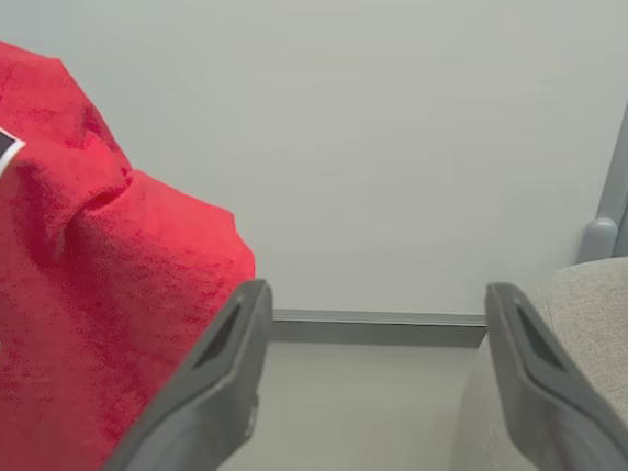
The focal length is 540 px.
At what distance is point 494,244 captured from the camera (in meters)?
0.67

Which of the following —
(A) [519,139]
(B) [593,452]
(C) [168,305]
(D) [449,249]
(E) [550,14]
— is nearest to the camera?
(B) [593,452]

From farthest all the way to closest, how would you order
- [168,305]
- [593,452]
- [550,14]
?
1. [550,14]
2. [168,305]
3. [593,452]

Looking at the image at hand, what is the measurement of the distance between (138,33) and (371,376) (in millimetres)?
512

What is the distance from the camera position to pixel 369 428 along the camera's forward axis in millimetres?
666

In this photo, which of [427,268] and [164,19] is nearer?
[164,19]

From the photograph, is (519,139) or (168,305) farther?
(519,139)

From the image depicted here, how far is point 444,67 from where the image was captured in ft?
1.87

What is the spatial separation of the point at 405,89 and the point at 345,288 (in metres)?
0.28

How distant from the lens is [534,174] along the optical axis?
2.026ft

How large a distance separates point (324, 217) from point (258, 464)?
0.31m

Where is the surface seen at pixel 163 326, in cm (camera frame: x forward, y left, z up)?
(20.4, 5.6, -3.4)

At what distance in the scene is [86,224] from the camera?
184mm

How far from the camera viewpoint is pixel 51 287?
195 millimetres

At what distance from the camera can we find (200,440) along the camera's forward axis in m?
0.08

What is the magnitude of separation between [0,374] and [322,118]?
0.47m

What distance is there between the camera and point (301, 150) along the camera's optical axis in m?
0.64

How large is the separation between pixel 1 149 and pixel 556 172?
22.96 inches

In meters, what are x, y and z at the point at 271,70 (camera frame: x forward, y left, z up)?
(0.590, 0.044, 0.177)

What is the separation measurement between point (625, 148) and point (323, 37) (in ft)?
1.19

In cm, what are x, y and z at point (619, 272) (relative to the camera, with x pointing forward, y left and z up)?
(36.2, -21.6, -2.7)

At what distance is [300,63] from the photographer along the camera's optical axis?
583mm

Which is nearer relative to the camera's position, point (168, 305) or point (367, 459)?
point (168, 305)
